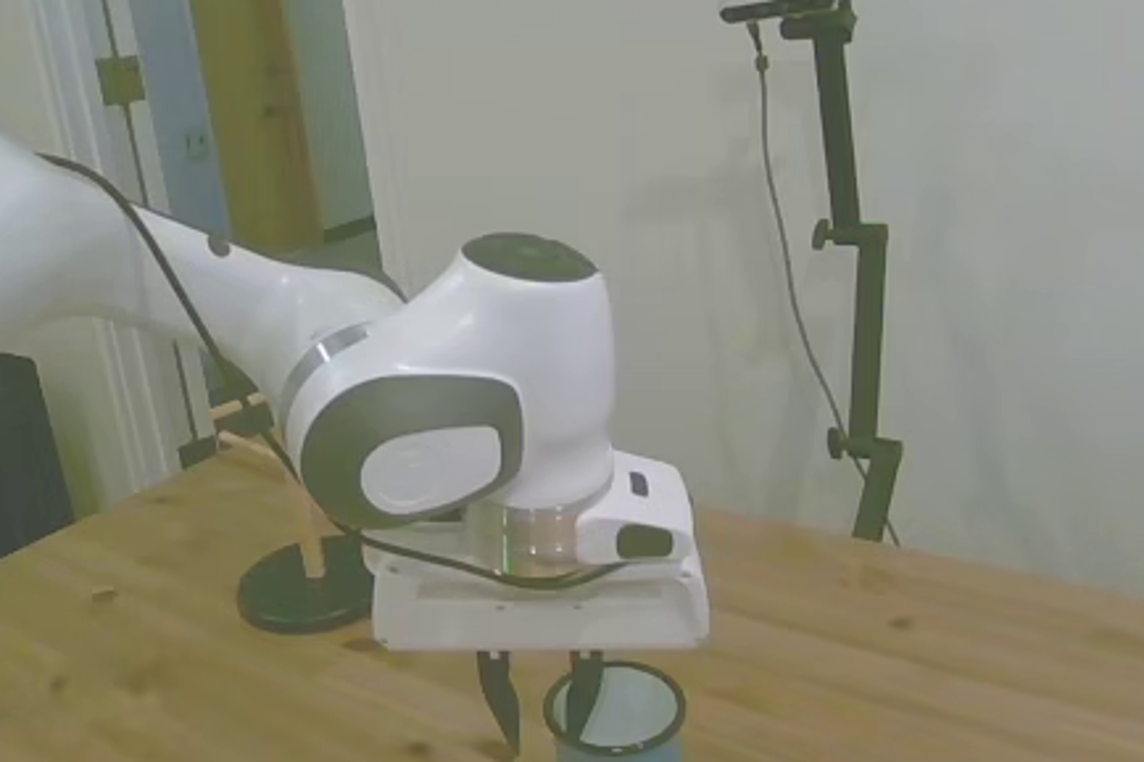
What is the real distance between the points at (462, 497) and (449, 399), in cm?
5.2
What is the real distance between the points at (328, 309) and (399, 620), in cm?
19.8
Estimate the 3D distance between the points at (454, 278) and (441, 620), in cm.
22.2
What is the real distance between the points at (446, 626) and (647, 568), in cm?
12.5
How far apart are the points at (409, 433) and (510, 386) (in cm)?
5.7
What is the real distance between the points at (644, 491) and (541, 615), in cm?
9.8
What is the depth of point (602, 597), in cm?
60.0
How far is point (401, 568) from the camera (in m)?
0.60
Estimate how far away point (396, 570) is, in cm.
59.9
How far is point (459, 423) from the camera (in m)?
0.49
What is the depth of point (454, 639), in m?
0.62
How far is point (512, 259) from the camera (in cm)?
51.3
